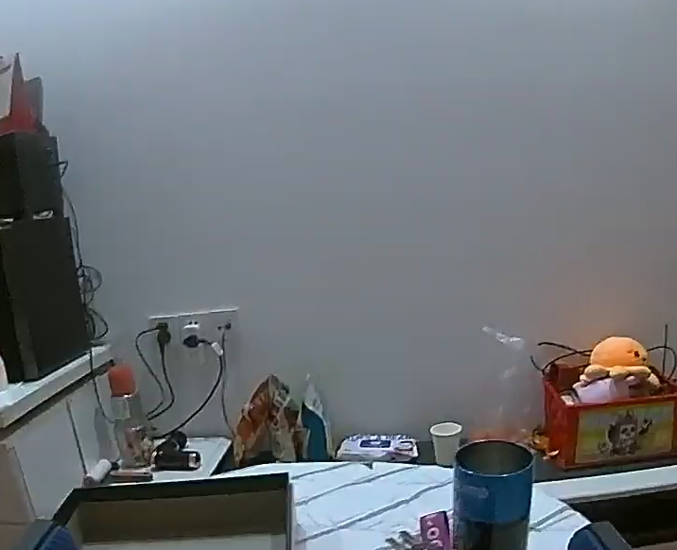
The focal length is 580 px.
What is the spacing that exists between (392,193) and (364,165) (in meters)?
0.093

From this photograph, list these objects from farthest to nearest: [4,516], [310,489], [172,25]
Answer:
[172,25], [4,516], [310,489]

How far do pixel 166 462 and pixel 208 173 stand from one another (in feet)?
2.329

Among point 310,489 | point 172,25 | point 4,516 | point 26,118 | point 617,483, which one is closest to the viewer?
point 310,489

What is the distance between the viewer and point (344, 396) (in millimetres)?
1434

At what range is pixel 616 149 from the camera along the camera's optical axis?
1.310m

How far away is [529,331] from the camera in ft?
4.509

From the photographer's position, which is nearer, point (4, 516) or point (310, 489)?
point (310, 489)

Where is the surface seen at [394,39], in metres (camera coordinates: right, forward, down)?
(0.137, 1.331, -0.574)

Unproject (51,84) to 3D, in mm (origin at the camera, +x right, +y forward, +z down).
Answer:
(-772, 1411, -550)

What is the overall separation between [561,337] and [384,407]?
478 mm

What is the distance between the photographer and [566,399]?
1222 millimetres

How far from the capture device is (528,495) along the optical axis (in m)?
0.404

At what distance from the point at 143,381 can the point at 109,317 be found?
0.194m

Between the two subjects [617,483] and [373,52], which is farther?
[373,52]

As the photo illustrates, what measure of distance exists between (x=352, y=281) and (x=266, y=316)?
0.229 meters

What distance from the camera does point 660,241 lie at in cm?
132.2

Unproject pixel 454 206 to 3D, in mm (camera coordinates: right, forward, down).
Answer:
(272, 1360, -165)

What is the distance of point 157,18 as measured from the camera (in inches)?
53.96

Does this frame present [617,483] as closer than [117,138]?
Yes

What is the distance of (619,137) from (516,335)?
565 millimetres

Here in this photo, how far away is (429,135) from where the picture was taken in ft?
4.420

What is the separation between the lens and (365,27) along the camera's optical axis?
52.49 inches
